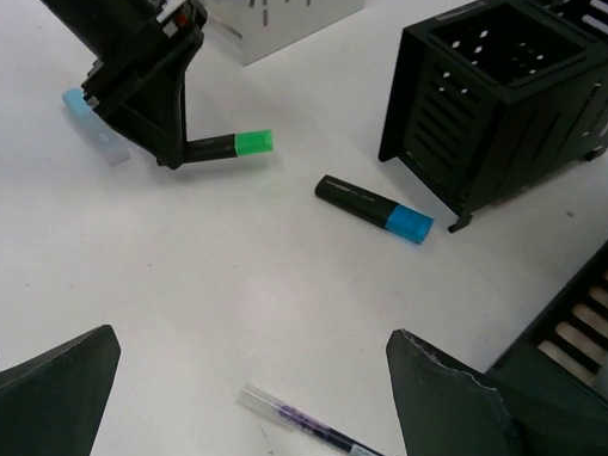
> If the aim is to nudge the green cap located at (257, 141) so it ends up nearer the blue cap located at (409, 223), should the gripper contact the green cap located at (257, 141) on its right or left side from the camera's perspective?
Left.
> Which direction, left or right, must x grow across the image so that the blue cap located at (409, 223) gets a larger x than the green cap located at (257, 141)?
Right.
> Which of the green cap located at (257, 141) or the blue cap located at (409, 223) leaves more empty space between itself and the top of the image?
The blue cap.
